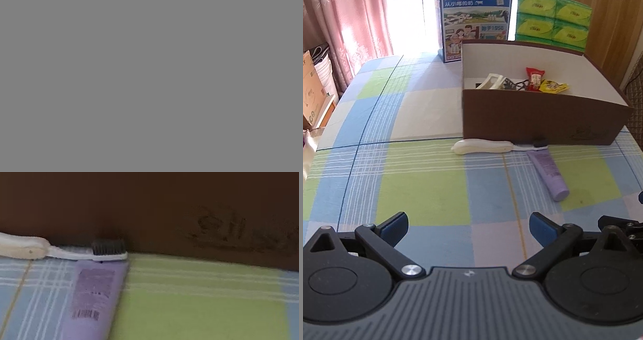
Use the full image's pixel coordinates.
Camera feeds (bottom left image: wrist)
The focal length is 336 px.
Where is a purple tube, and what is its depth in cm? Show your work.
Pixel: (89, 317)
Edges: (65, 306), (113, 318)
Size in pixels = √((113 - 65)² + (318 - 306)²) = 49 px
Actual size ≈ 3.5 cm
Depth = focal length · actual size / size in pixels = 336 · 3.5 / 49 = 24.0 cm
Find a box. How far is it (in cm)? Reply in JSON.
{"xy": [148, 191], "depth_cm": 23.2}
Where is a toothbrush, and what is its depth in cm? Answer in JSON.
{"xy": [31, 247], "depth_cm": 29.1}
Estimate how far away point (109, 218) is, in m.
0.263
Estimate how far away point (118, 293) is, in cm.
25.5
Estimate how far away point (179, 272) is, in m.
0.272
